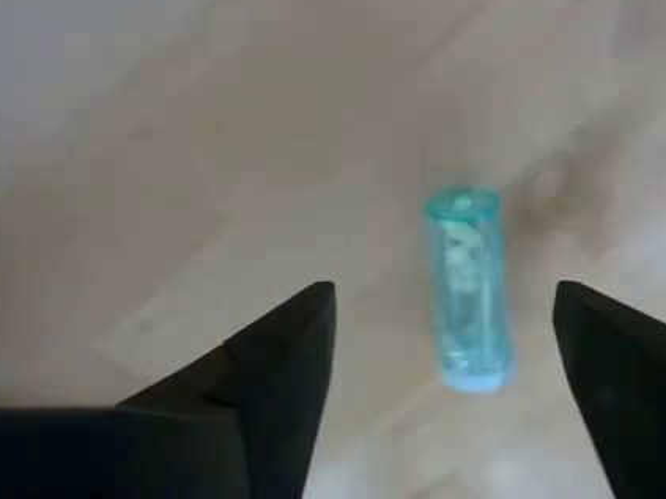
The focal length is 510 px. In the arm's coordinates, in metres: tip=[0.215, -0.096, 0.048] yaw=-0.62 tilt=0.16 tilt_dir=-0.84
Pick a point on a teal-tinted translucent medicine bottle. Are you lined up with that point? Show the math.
Teal-tinted translucent medicine bottle: pixel (463, 208)
Spot straight below the gripper: (399, 210)
Offset right in the image ≈ 0.019 m
Offset up in the image ≈ 0.003 m
Image right, in the arm's axes = (cos(yaw), sin(yaw)) = (cos(-0.62), sin(-0.62)) = (0.814, -0.581)
Image up, in the arm's axes = (-sin(yaw), cos(yaw)) = (0.581, 0.814)
Move = offset right · image right + offset up · image up = 0.019 · (0.814, -0.581) + 0.003 · (0.581, 0.814) = (0.017, -0.009) m
New position = tip + move = (0.215, -0.096) + (0.017, -0.009) = (0.232, -0.105) m
Distance to move = √(0.017² + (-0.009)²) = 0.019 m
Lined up (within 0.02 m)? 0.019 < 0.02, so yes
